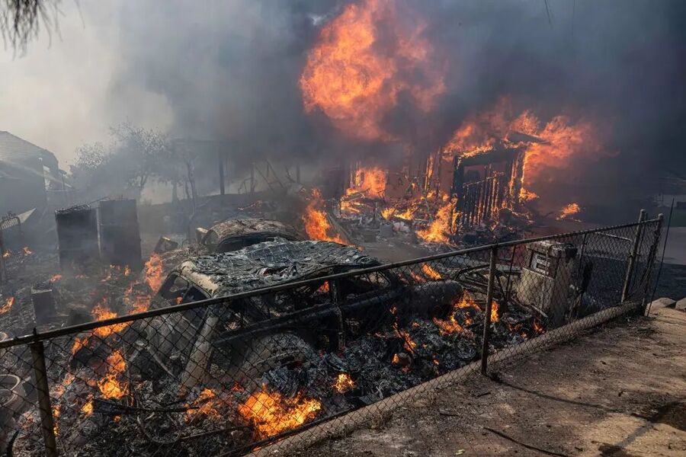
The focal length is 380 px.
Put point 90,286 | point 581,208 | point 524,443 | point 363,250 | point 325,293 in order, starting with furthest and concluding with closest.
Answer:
point 581,208 → point 363,250 → point 90,286 → point 325,293 → point 524,443

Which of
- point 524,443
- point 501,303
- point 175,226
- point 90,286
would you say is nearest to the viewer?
point 524,443

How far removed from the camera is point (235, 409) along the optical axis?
13.1 ft

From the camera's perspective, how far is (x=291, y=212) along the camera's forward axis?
682 inches

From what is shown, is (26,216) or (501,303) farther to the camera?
(26,216)

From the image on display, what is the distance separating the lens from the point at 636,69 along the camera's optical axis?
23922 millimetres

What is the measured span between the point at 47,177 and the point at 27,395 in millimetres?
32035

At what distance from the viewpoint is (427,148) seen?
23250 mm

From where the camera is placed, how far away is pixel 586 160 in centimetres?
2422

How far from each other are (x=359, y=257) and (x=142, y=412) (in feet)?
10.5

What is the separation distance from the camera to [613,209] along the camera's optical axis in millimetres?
22234

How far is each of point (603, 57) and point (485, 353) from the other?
27798 mm

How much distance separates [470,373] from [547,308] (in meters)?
3.02

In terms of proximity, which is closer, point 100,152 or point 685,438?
point 685,438

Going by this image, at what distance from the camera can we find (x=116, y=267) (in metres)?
12.1

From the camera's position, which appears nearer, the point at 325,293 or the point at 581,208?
the point at 325,293

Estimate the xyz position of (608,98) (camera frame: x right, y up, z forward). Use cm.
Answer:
(1685, 824, 2416)

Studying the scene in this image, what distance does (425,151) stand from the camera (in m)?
23.2

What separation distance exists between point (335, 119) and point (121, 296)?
687 inches

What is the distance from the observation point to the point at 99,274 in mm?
11555

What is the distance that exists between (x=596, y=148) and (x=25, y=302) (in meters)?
29.1

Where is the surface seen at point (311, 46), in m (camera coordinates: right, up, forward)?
(-1.97, 11.34, 23.75)

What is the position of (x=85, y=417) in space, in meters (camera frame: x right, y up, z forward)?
(-2.78, -2.04, 4.12)
